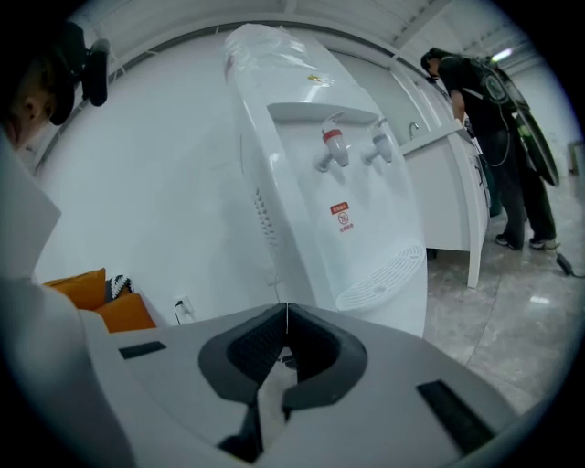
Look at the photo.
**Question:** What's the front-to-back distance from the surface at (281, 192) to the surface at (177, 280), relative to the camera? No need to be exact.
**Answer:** 36 centimetres

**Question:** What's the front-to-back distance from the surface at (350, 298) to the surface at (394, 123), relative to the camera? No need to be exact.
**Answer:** 62 centimetres

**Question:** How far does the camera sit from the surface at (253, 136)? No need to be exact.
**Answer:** 14 centimetres

